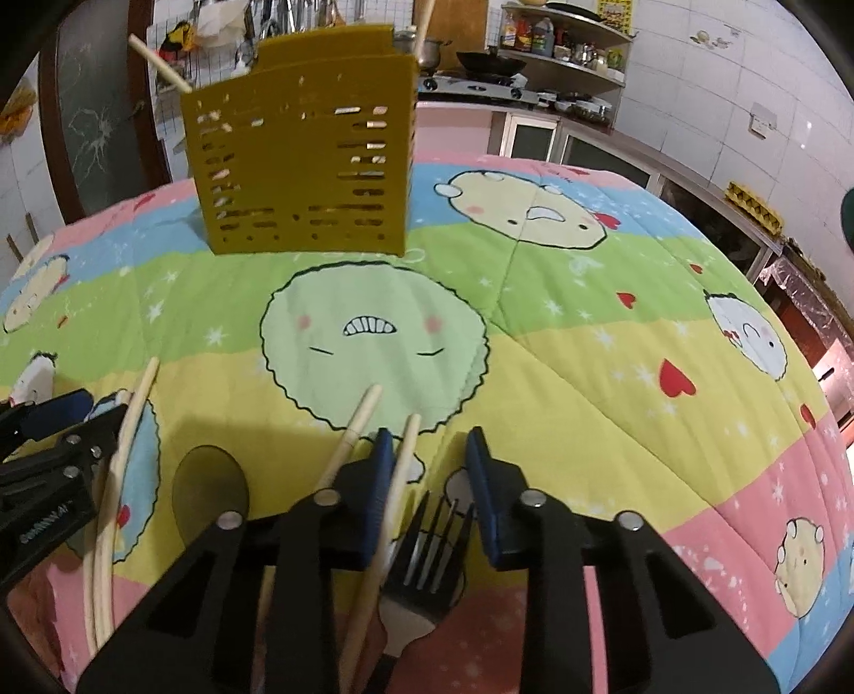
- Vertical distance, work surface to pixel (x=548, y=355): 0.0in
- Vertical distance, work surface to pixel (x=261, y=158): 2.5in
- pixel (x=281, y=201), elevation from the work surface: 1.3in
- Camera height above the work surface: 4.6in
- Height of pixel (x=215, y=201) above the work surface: 1.5in
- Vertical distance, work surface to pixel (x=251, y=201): 1.4in
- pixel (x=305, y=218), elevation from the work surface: 0.8in
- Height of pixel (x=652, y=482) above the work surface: 0.0in
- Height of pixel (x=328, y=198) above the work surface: 1.3in
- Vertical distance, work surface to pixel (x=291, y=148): 2.7in
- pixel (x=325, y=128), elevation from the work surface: 3.1in
